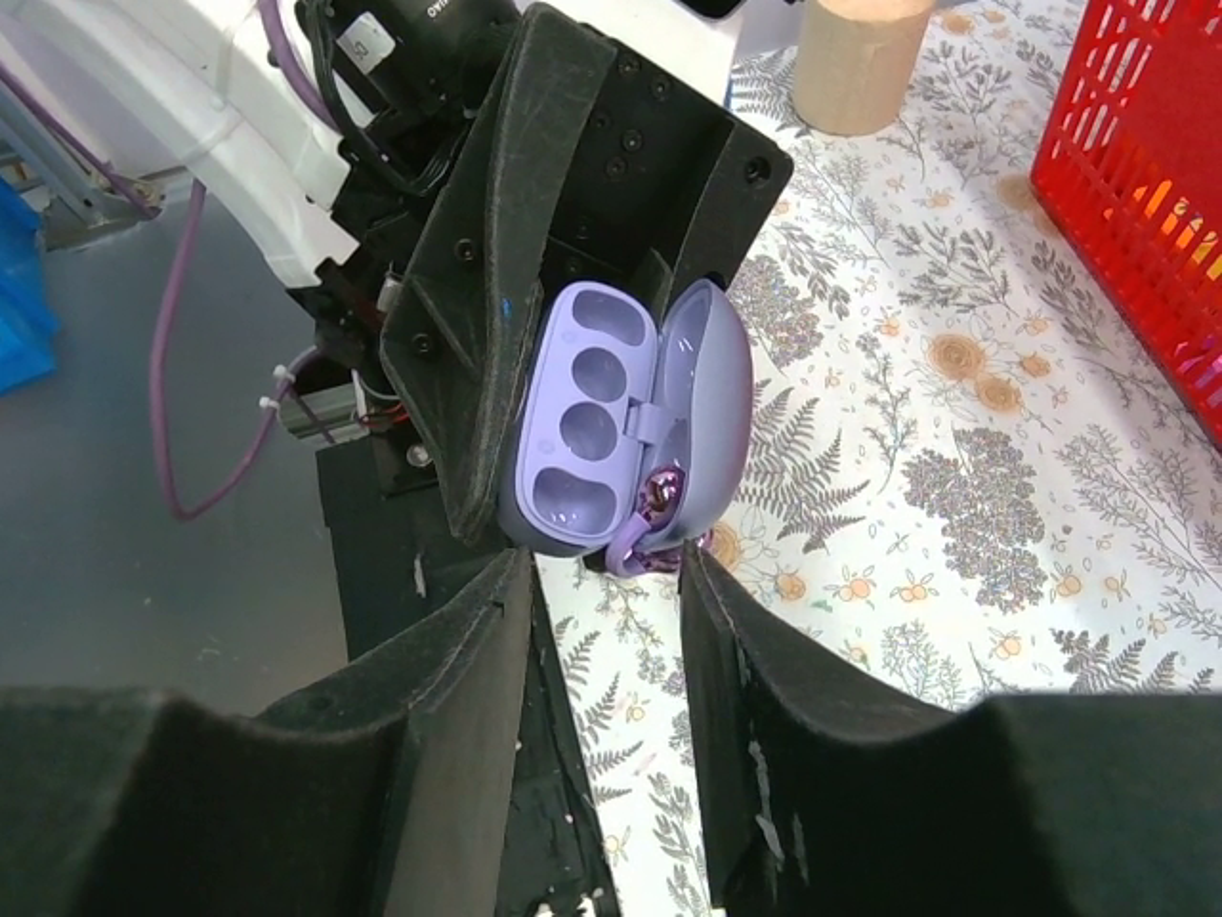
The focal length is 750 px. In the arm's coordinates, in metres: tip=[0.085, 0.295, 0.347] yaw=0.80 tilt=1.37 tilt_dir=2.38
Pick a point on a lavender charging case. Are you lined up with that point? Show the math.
Lavender charging case: at (625, 402)
Going straight down, the gripper lands at: (606, 572)
Error right in the picture: about 0.004 m
Error up in the picture: about 0.037 m
Picture right, in the arm's axes = (cos(yaw), sin(yaw)) = (cos(0.80), sin(0.80)) = (0.697, 0.717)
Picture up, in the arm's axes = (-sin(yaw), cos(yaw)) = (-0.717, 0.697)
Move = error right * picture right + error up * picture up = 0.004 * (0.697, 0.717) + 0.037 * (-0.717, 0.697) = (-0.024, 0.029) m
New position = tip + move = (0.085, 0.295) + (-0.024, 0.029) = (0.061, 0.324) m
Length of the move = sqrt((-0.024)^2 + 0.029^2) = 0.038 m
Lined up (within 0.02 m)? 0.038 >= 0.02, so no
